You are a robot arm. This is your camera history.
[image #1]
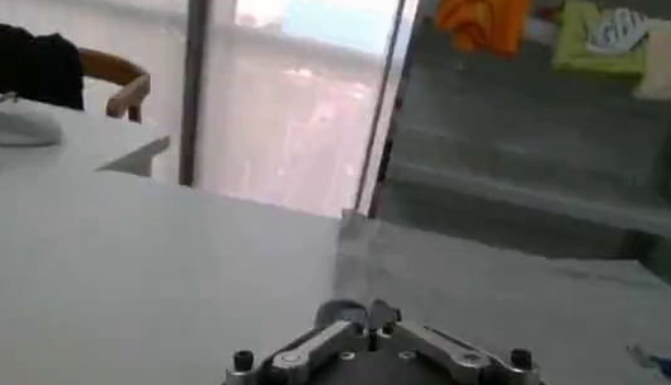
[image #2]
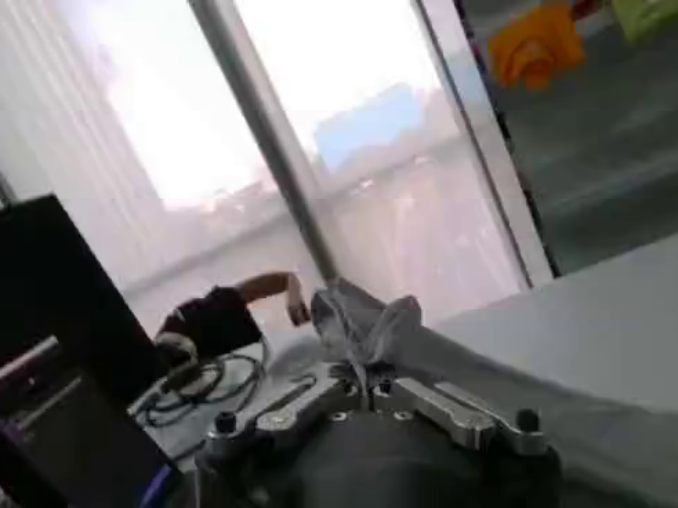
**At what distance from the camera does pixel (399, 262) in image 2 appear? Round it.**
That's 1.84 m.

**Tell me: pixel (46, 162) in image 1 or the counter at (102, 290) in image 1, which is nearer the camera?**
The closer one is the counter at (102, 290) in image 1.

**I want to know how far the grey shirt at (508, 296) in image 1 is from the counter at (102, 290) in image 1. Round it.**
approx 0.34 m

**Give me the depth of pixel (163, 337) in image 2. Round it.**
It's 1.60 m away.

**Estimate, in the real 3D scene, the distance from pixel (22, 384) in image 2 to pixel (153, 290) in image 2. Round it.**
The distance is about 1.72 m.

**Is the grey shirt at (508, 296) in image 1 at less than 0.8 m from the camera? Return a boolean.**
True

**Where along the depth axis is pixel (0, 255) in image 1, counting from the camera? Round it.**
0.30 m from the camera.

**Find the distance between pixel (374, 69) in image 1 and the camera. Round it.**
Around 1.49 m.

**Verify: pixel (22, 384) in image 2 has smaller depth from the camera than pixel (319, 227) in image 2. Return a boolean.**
True

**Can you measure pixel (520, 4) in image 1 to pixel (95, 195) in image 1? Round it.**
~0.87 m

